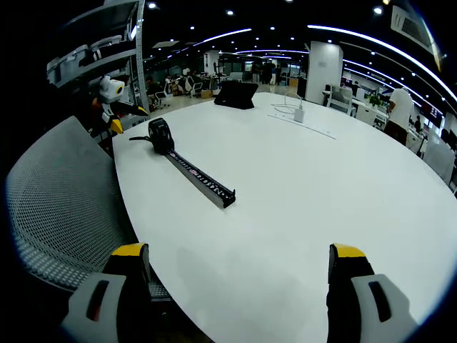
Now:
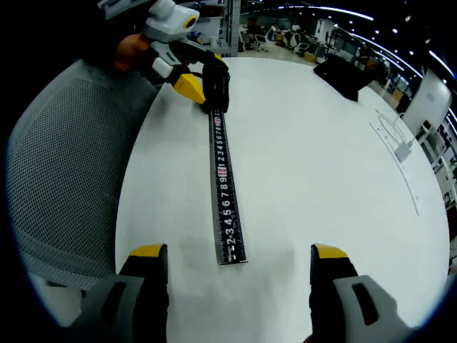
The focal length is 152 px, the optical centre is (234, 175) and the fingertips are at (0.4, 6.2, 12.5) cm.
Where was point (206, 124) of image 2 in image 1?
[166, 161]
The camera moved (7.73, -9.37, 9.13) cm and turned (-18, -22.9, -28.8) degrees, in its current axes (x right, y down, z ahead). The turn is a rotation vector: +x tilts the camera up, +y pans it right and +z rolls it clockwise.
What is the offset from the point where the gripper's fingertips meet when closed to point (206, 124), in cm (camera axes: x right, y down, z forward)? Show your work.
Same point in image 1: (166, 161)
Lens distortion: too large to triangulate
Estimated depth ~ 23.8 cm
Right of the camera ~ -4.7 cm
Down from the camera ~ -8.3 cm
Offset = (right, down, depth) - fingertips = (-4.7, -8.3, 23.8) - (0.4, 6.2, 12.5) = (-5.1, -14.5, 11.3) cm
Between the fingers? no
